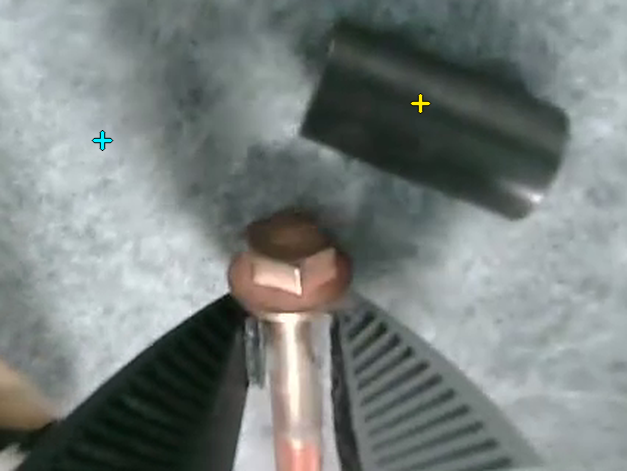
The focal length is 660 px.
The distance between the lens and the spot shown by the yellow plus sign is 0.10m.
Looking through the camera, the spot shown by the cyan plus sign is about 0.12m away.
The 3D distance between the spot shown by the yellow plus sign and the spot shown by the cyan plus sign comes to 0.06m.
